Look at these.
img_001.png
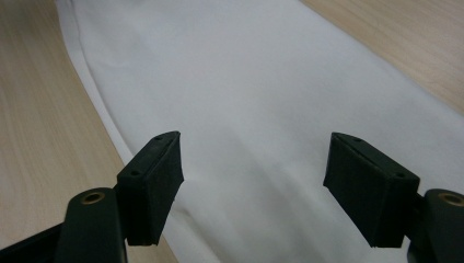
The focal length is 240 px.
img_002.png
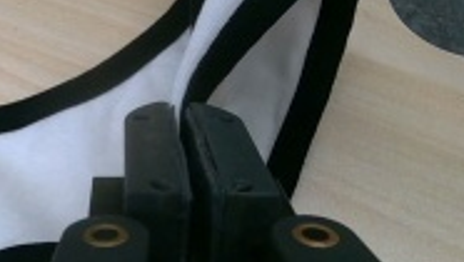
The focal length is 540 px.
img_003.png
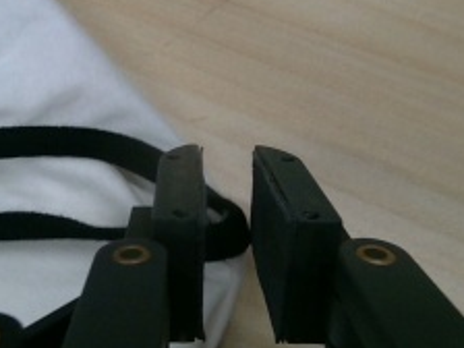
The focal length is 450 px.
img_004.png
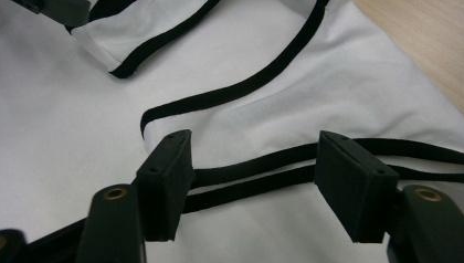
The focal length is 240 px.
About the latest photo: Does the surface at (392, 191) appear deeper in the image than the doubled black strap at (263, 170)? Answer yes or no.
No
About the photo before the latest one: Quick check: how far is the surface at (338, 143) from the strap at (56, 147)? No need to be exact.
approx 3in
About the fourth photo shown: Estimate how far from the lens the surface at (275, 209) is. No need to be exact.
Around 5in.
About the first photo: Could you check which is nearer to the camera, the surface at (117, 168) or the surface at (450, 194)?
The surface at (450, 194).
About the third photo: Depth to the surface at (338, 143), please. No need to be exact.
It's about 5in away.
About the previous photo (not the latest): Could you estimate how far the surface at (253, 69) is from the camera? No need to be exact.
It's roughly 6in from the lens.
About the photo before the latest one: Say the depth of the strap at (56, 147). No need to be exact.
I'd say 5in.
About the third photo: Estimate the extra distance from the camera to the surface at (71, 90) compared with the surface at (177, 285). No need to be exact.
Something like 2in.
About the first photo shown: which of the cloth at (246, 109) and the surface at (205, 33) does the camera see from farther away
The surface at (205, 33) is the more distant one.
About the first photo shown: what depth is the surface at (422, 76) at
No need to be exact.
The depth is 7in.
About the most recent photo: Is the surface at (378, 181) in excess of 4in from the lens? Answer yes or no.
No
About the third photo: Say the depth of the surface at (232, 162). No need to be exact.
Somewhere near 5in.
